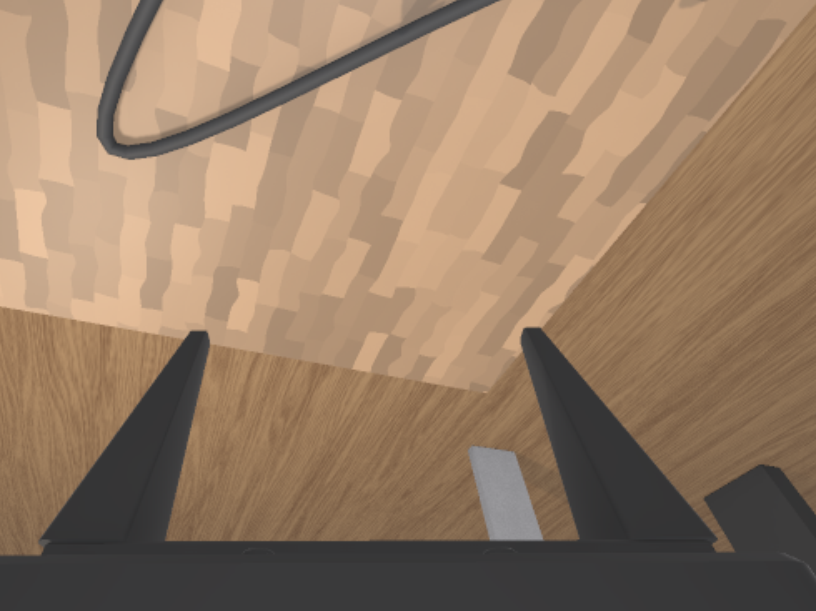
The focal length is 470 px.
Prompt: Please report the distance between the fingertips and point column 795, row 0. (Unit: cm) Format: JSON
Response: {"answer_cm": 18.7}

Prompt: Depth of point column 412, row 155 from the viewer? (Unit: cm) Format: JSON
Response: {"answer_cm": 19.2}

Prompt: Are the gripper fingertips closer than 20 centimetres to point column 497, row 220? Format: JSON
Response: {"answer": true}

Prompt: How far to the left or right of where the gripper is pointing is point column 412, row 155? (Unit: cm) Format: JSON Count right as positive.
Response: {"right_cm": 2.2}

